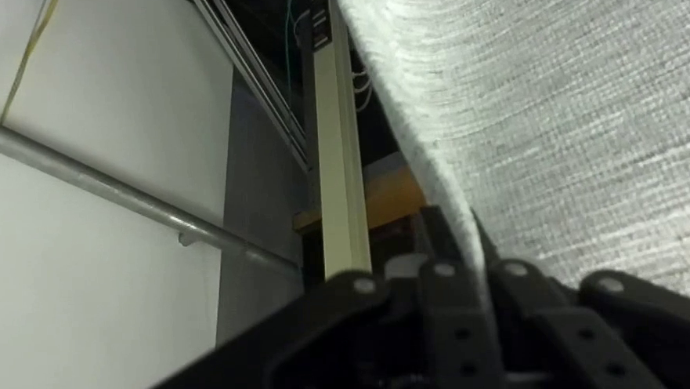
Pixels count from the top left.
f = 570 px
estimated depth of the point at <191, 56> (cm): 169.1
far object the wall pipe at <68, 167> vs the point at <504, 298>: wall pipe at <68, 167>
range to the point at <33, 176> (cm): 105.5
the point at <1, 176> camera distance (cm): 100.3
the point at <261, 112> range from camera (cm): 186.6
